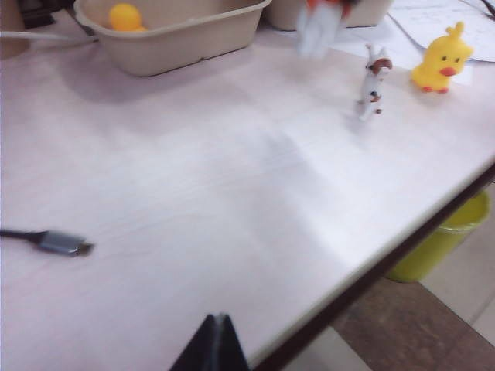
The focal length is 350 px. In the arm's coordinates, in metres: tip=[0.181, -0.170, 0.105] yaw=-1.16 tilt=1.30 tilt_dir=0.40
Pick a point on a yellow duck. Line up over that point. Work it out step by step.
Yellow duck: pixel (124, 15)
Where the gripper would land: below the image
Error right in the image ~ -0.114 m
Error up in the image ~ 0.303 m
Image right, in the arm's axes = (cos(yaw), sin(yaw)) = (cos(-1.16), sin(-1.16)) = (0.399, -0.917)
Image up, in the arm's axes = (-sin(yaw), cos(yaw)) = (0.917, 0.399)
Move = error right * image right + error up * image up = -0.114 * (0.399, -0.917) + 0.303 * (0.917, 0.399) = (0.232, 0.225) m
Goal = tip + move = (0.181, -0.170) + (0.232, 0.225) = (0.413, 0.055) m
Distance to move = sqrt(0.232**2 + 0.225**2) = 0.323 m
Already lined up (within 0.02 m)? 0.323 >= 0.02, so no
